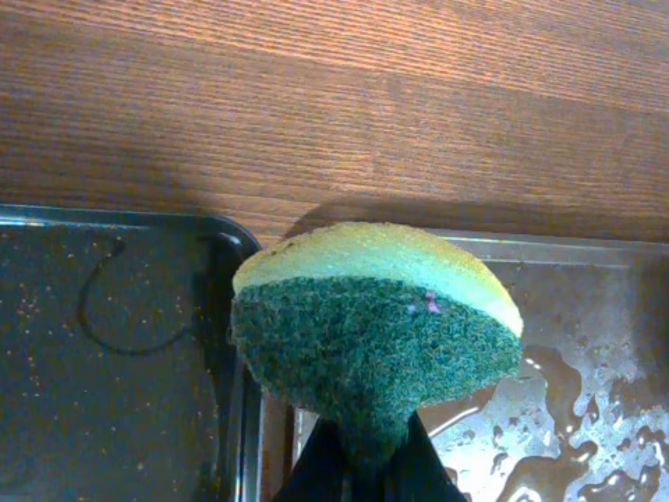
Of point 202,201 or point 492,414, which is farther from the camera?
point 492,414

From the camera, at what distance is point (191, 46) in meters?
0.214

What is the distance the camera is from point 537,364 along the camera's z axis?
0.838 feet

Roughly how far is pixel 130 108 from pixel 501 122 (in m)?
0.186

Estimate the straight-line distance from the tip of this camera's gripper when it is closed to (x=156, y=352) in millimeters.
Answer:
153

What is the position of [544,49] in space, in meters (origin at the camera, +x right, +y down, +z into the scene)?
(0.119, -0.114, 0.246)

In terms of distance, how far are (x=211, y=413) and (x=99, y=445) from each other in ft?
0.164

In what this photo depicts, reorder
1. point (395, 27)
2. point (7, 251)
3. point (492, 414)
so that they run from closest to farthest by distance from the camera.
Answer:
1. point (7, 251)
2. point (395, 27)
3. point (492, 414)

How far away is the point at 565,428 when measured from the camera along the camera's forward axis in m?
0.261

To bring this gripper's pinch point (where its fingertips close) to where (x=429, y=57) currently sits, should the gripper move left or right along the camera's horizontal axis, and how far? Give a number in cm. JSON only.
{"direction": "right", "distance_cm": 4.3}

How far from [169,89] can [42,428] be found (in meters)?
0.162

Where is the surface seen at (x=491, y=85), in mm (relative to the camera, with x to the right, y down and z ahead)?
(86, -91, 241)

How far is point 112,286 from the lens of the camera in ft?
0.698

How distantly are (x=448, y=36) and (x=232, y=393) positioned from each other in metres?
0.214

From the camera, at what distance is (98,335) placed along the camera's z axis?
21.3 centimetres

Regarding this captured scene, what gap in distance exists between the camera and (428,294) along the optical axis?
7.4 centimetres

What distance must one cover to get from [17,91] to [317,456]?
8.38 inches

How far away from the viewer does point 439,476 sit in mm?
62

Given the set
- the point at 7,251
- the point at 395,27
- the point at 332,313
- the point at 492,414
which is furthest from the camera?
the point at 492,414

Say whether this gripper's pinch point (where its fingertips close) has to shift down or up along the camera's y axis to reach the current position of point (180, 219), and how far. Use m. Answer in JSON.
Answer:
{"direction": "up", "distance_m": 0.048}

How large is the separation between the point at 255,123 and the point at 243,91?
16 millimetres

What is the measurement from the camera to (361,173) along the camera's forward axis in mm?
231

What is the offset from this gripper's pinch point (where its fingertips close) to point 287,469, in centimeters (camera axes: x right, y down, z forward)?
(-3.1, 7.7, 13.7)

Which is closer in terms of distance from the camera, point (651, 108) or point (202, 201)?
point (202, 201)

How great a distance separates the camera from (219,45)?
0.216 m

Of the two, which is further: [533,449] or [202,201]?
[533,449]

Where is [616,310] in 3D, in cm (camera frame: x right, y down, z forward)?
(17.4, 3.7, 26.4)
